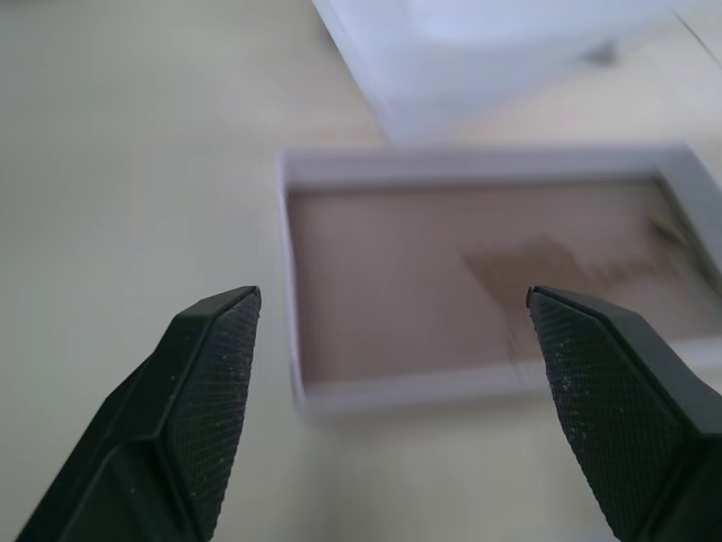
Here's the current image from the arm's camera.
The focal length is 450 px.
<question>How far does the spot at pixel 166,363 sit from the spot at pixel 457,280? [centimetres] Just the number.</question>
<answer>12.7</answer>
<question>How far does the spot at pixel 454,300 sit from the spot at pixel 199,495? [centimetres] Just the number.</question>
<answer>12.1</answer>
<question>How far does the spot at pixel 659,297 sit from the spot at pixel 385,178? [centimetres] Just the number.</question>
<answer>12.3</answer>
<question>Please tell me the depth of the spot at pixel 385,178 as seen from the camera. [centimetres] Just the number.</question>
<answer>19.3</answer>
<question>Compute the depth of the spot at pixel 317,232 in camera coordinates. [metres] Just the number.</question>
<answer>0.176</answer>
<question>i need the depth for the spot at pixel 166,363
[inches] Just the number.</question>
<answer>2.6</answer>
